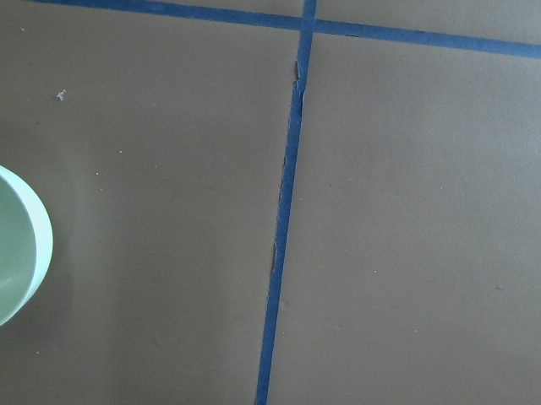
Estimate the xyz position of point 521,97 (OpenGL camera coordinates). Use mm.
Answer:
(198, 82, -308)

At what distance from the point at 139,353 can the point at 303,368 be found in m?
0.139

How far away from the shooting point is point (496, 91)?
30.8 centimetres

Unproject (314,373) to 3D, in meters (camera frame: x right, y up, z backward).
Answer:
(0.037, -0.146, -0.330)

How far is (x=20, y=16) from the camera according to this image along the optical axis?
0.311m

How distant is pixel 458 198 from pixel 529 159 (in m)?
0.064

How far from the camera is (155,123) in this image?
1.035ft

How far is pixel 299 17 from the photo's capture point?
1.006 feet

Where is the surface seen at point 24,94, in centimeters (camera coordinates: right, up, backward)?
(-20.0, 8.7, -31.6)

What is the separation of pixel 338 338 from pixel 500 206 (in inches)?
6.72

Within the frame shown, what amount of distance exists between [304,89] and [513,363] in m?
0.287

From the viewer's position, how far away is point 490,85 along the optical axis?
308 millimetres

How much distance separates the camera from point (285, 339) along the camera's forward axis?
32.8 cm

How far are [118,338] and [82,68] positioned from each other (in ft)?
0.738

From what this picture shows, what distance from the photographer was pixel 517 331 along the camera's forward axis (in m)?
0.324

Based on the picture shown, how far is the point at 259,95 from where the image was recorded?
0.312 metres

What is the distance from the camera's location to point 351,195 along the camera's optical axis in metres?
0.317

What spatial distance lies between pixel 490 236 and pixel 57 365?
1.244 ft
